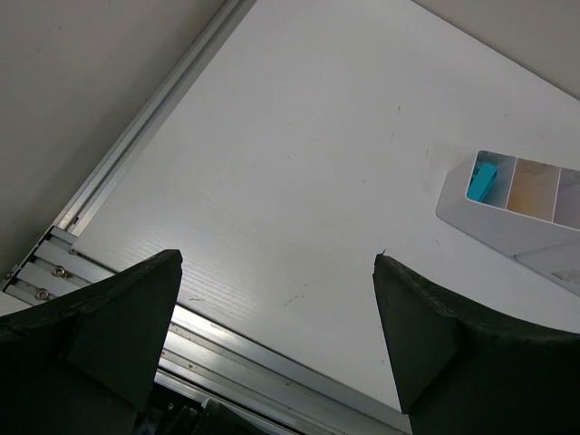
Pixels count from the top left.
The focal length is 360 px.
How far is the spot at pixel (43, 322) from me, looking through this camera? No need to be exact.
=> 7 centimeters.
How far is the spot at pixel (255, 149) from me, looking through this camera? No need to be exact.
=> 51 centimeters.
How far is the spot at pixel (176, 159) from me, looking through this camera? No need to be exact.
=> 48 centimeters.
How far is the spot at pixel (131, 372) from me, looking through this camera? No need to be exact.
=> 11 centimeters.
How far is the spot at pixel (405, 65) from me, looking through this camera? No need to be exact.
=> 63 centimeters.
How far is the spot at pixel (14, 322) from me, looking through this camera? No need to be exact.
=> 7 centimeters.
